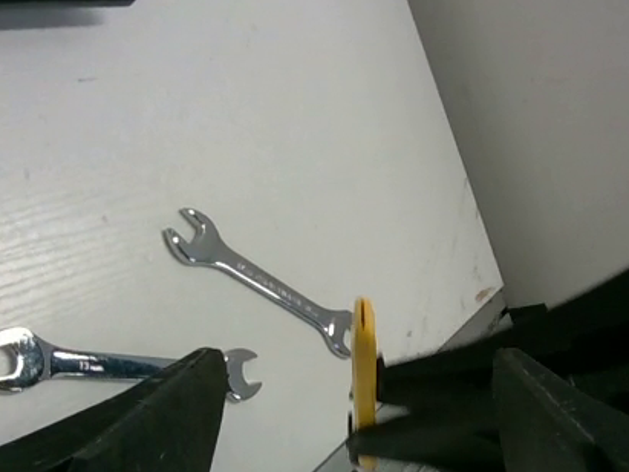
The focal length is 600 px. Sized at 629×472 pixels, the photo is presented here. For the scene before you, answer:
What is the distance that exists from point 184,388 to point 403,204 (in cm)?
44.8

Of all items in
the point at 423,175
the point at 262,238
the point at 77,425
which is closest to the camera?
the point at 77,425

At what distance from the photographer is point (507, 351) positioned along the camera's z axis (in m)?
0.134

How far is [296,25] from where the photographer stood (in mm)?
498

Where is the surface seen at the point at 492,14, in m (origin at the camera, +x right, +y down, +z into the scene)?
(0.196, -0.243, 0.664)

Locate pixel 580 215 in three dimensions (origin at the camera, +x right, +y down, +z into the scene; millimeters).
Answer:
(305, -25, 661)

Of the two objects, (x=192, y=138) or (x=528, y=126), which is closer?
(x=192, y=138)

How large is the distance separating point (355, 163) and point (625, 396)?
38.2 cm

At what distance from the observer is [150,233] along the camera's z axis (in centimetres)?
35.0

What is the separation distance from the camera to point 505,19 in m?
0.655

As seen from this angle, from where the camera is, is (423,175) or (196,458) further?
(423,175)

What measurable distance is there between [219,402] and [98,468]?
6.2 cm

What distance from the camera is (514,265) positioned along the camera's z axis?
0.729 m

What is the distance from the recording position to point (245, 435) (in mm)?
361

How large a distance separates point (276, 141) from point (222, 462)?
22.5cm

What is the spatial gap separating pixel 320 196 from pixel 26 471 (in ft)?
1.307

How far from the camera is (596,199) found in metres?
0.646

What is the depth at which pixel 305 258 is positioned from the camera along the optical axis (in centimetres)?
43.8

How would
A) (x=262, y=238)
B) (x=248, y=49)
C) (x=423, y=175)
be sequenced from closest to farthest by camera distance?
(x=262, y=238), (x=248, y=49), (x=423, y=175)

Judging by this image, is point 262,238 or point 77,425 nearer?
point 77,425

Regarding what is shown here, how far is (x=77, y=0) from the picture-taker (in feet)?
1.061

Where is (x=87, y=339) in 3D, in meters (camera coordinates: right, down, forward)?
(-0.113, 0.052, 0.308)
